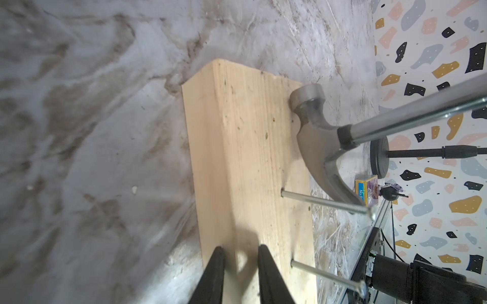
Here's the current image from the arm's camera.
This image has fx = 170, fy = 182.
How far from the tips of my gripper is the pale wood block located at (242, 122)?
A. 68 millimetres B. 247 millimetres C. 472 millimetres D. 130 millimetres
A

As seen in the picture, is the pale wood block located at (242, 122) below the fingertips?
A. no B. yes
A

